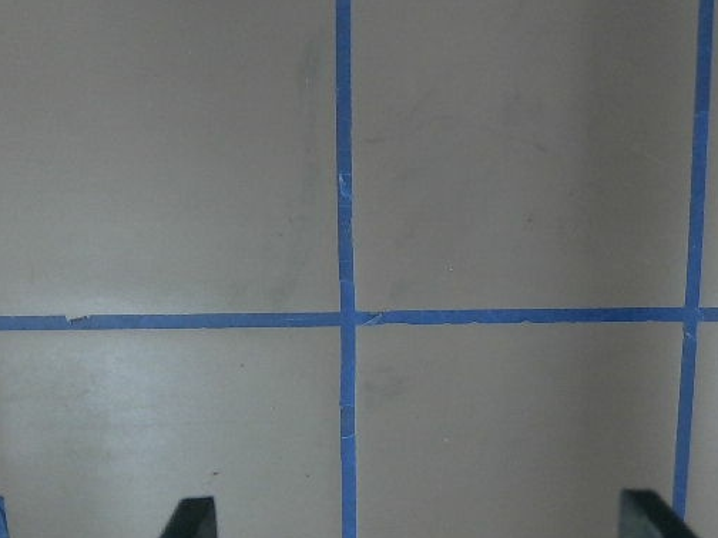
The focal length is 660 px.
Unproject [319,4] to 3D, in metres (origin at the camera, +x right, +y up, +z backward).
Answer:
(-0.025, 0.170, -0.426)

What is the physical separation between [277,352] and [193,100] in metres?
0.18

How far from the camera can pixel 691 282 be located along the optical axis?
0.46 metres

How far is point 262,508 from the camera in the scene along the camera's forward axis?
18.57 inches

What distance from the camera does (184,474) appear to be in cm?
46.7

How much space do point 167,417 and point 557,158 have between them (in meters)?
0.32

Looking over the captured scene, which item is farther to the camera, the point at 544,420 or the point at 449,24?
the point at 544,420

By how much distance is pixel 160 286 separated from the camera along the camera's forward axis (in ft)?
1.47

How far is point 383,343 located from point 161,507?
0.20 m

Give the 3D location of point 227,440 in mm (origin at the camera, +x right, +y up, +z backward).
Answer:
(-92, -120, -464)

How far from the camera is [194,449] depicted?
0.47m

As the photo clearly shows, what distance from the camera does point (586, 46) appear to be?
0.43 metres

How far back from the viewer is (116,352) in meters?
0.45

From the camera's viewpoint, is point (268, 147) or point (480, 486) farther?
point (480, 486)

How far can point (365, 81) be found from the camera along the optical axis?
0.43 m

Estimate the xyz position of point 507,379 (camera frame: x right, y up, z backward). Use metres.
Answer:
(0.104, -0.077, -0.462)

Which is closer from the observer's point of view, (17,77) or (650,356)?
(17,77)

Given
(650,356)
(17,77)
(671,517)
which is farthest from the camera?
(650,356)

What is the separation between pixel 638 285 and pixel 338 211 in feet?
0.70

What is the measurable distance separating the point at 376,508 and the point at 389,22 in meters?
0.34

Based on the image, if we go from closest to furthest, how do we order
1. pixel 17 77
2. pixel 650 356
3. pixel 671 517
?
pixel 671 517 → pixel 17 77 → pixel 650 356

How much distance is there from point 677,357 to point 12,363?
46.0 centimetres

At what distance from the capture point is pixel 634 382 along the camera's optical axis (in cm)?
46.4
